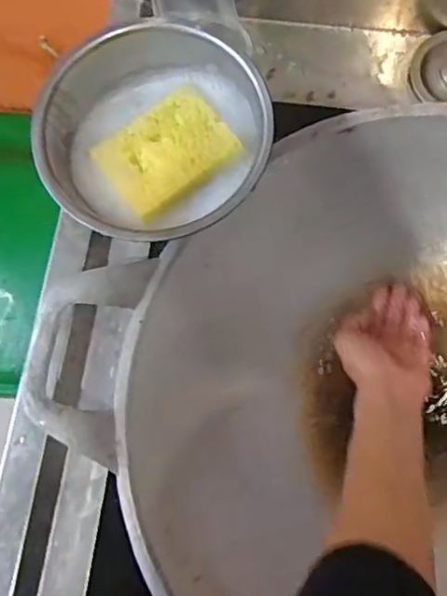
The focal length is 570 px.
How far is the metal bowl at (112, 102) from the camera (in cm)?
47.0
